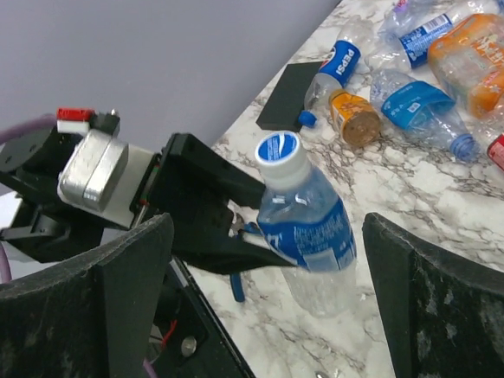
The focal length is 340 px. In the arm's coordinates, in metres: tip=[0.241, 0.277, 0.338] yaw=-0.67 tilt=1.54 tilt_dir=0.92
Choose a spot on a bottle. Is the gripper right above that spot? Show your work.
Bottle: pixel (303, 217)
Where the gripper would land: (420, 350)
Offset right in the image ~ -0.010 m
Offset up in the image ~ 0.037 m
Image right, in the arm's axes = (cos(yaw), sin(yaw)) = (cos(-0.67), sin(-0.67)) = (0.784, -0.621)
Image up, in the arm's axes = (-sin(yaw), cos(yaw)) = (0.621, 0.784)
Move = offset right * image right + offset up * image up = -0.010 * (0.784, -0.621) + 0.037 * (0.621, 0.784) = (0.015, 0.035) m
Target = tip + move = (0.241, 0.277) + (0.015, 0.035) = (0.256, 0.312) m
Length of the move = sqrt(0.015**2 + 0.035**2) = 0.038 m
Lined up (within 0.02 m)? 0.038 >= 0.02, so no
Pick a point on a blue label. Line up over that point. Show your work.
Blue label: pixel (320, 246)
Where the gripper would land: (420, 350)
Offset right in the image ~ -0.012 m
Offset up in the image ~ 0.028 m
Image right, in the arm's axes = (cos(yaw), sin(yaw)) = (cos(-0.67), sin(-0.67)) = (0.784, -0.621)
Image up, in the arm's axes = (-sin(yaw), cos(yaw)) = (0.621, 0.784)
Move = offset right * image right + offset up * image up = -0.012 * (0.784, -0.621) + 0.028 * (0.621, 0.784) = (0.008, 0.029) m
Target = tip + move = (0.241, 0.277) + (0.008, 0.029) = (0.249, 0.306) m
Length of the move = sqrt(0.008**2 + 0.029**2) = 0.030 m
Lined up before moving (within 0.02 m)? 0.030 >= 0.02, so no
